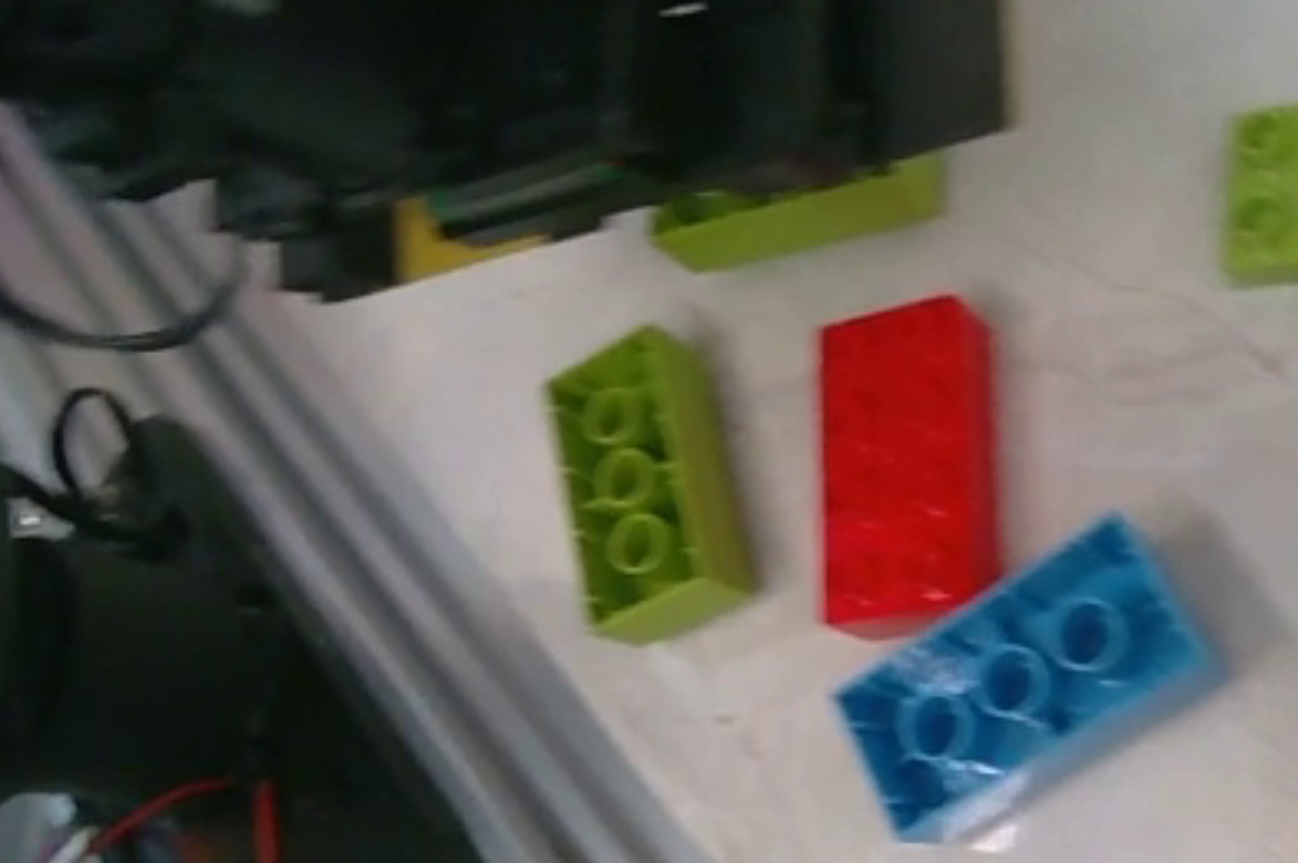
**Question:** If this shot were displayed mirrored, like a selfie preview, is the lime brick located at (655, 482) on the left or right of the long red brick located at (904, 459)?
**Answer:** right

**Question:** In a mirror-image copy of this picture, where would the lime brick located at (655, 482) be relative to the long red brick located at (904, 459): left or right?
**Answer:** right

